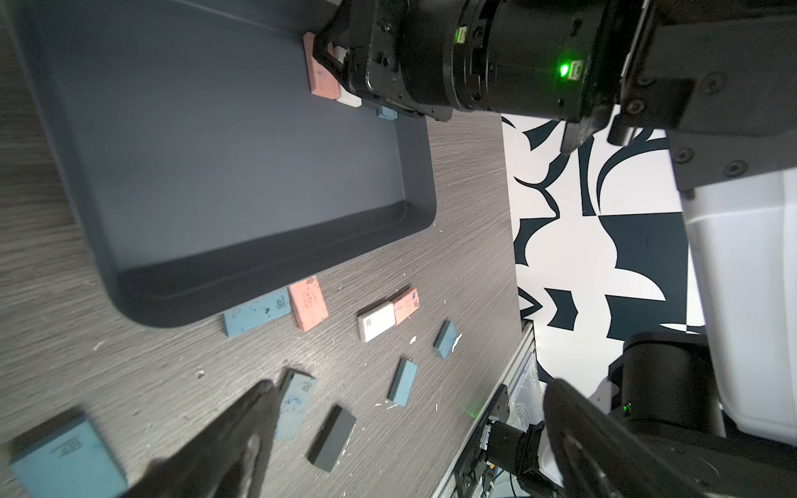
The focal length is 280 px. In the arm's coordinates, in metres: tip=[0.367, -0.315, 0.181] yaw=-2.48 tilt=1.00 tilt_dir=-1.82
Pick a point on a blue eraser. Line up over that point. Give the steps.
Blue eraser: at (270, 306)
Going straight down, the gripper lands at: (235, 330)
Error right in the picture ≈ 0.023 m
Error up in the picture ≈ 0.013 m
Picture right, in the arm's axes = (cos(yaw), sin(yaw)) = (cos(-2.48), sin(-2.48)) = (-0.789, -0.614)
Picture up, in the arm's axes = (-sin(yaw), cos(yaw)) = (0.614, -0.789)
Move = error right · picture right + error up · picture up = 0.023 · (-0.789, -0.614) + 0.013 · (0.614, -0.789) = (-0.010, -0.024) m
Target = tip + move = (0.367, -0.315) + (-0.010, -0.024) = (0.357, -0.339) m
Length of the move = √((-0.010)² + (-0.024)²) = 0.026 m
Lined up before moving (within 0.02 m)? 0.026 ≥ 0.02, so no
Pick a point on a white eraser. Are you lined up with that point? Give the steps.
White eraser: at (377, 320)
Going straight down, the gripper lands at: (235, 330)
Error right in the picture ≈ 0.138 m
Error up in the picture ≈ -0.015 m (measured in the arm's xy plane; from this camera angle, the point appears above the landing spot)
Picture right, in the arm's axes = (cos(yaw), sin(yaw)) = (cos(-2.48), sin(-2.48)) = (-0.789, -0.614)
Picture up, in the arm's axes = (-sin(yaw), cos(yaw)) = (0.614, -0.789)
Move = error right · picture right + error up · picture up = 0.138 · (-0.789, -0.614) + (-0.015) · (0.614, -0.789) = (-0.118, -0.073) m
Target = tip + move = (0.367, -0.315) + (-0.118, -0.073) = (0.249, -0.388) m
Length of the move = √((-0.118)² + (-0.073)²) = 0.139 m
Lined up (within 0.02 m)? 0.139 ≥ 0.02, so no
